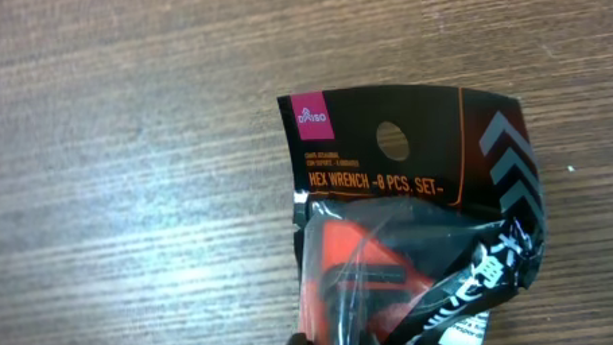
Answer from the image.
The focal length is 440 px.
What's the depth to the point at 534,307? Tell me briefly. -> Roughly 11.5 cm from the viewpoint.
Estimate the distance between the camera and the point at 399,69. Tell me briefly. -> It's roughly 13.7 cm from the lens.
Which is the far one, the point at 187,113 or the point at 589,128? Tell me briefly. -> Farther: the point at 187,113
